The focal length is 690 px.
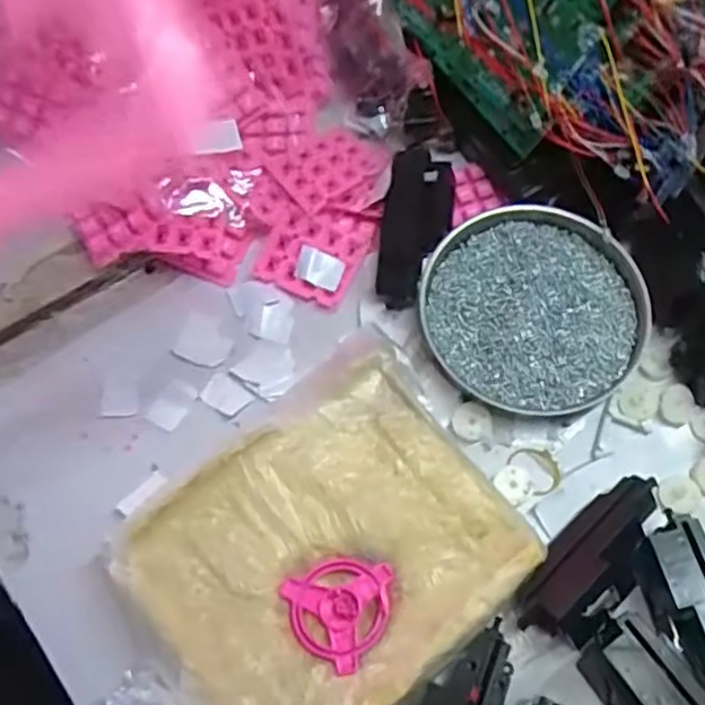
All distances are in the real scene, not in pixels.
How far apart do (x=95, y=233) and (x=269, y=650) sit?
26.8 cm

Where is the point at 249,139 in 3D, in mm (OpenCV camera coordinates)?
(-65, -137, 471)

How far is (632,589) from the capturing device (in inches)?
13.83

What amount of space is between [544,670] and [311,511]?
151 mm

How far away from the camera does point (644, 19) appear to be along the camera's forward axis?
38.4 centimetres

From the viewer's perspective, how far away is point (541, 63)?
1.306 ft

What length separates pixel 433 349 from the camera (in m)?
0.42

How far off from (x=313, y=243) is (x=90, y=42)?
0.17 m

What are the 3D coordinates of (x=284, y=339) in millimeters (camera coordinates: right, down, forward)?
(-41, -7, 437)

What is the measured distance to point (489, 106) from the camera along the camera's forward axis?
1.399ft

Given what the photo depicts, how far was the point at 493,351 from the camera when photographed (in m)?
0.42

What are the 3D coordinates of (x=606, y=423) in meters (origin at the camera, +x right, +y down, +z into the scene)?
(0.152, 0.043, 0.398)

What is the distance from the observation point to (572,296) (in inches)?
16.60

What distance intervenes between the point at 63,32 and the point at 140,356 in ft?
0.63

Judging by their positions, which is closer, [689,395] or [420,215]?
[689,395]

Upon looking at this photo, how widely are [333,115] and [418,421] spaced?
0.22 m

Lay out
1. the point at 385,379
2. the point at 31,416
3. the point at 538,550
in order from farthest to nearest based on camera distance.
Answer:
the point at 31,416, the point at 385,379, the point at 538,550

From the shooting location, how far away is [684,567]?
34.2 cm

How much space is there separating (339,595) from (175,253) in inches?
9.04

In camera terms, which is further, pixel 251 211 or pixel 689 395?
pixel 251 211

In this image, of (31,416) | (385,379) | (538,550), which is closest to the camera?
(538,550)

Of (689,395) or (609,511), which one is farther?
(689,395)

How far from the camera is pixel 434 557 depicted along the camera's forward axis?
1.151ft
